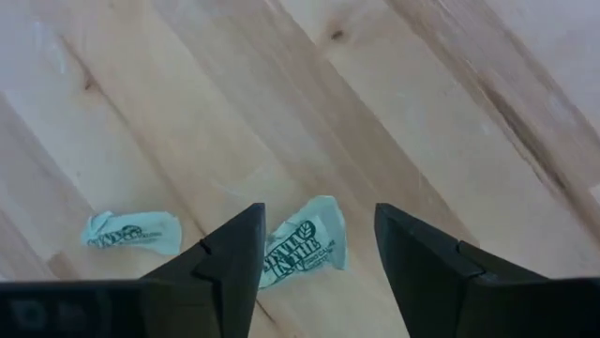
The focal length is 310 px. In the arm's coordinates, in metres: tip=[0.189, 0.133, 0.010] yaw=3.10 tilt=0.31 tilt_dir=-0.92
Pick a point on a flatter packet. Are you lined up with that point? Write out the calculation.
Flatter packet: at (307, 248)
Spot straight below the gripper: (332, 207)
Offset right in the image ≈ -0.009 m
Offset up in the image ≈ -0.016 m
Image right, in the arm's axes = (cos(yaw), sin(yaw)) = (cos(3.10), sin(3.10)) = (-0.999, 0.042)
Image up, in the arm's axes = (-sin(yaw), cos(yaw)) = (-0.042, -0.999)
Move = offset right × image right + offset up × image up = -0.009 × (-0.999, 0.042) + (-0.016) × (-0.042, -0.999) = (0.010, 0.016) m
New position = tip + move = (0.189, 0.133) + (0.010, 0.016) = (0.199, 0.149) m
Length of the move = √(0.010² + 0.016²) = 0.019 m
Lined up (within 0.02 m)? 0.019 < 0.02, so yes
